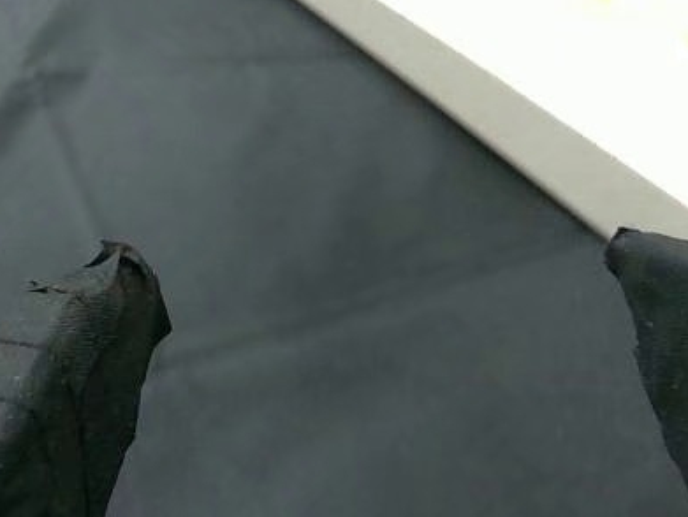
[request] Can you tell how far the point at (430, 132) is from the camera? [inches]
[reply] 14.0 in
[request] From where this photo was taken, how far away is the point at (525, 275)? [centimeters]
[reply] 27.2 cm
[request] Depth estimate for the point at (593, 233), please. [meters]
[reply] 0.307 m
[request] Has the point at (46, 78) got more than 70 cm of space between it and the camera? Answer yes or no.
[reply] no
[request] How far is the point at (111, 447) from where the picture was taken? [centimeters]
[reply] 8.4 cm
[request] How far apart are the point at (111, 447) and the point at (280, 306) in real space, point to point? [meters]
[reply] 0.152 m
